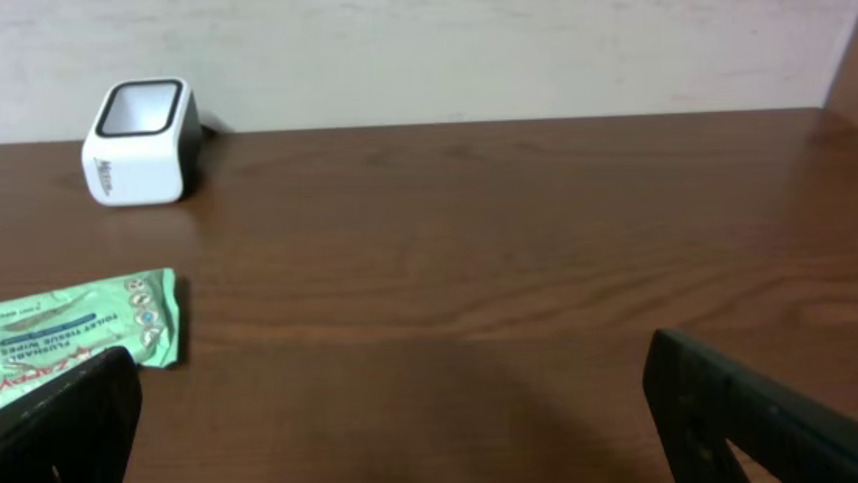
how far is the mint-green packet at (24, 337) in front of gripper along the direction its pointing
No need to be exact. 15 cm
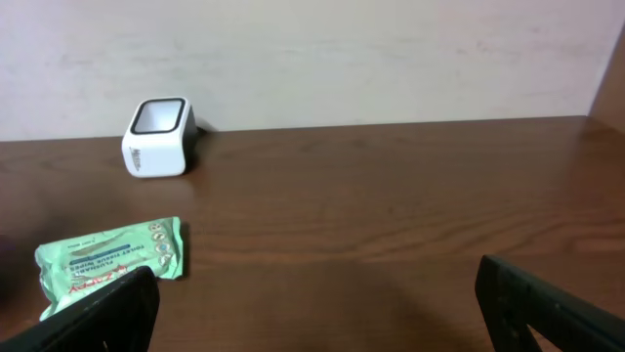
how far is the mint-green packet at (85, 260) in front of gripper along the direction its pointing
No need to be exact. 15 cm
